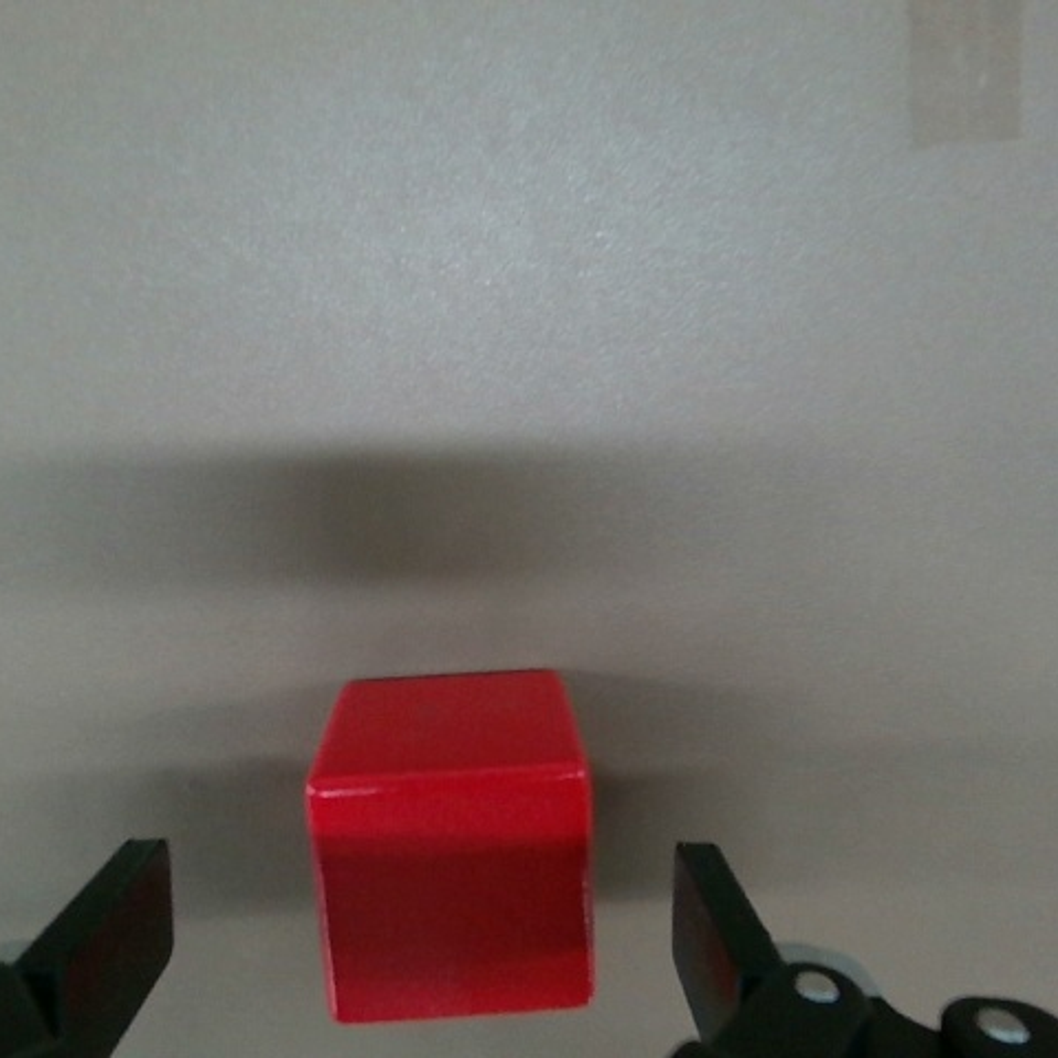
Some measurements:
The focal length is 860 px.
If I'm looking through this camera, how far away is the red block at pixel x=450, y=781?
about 148mm
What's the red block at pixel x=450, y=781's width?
about 47mm
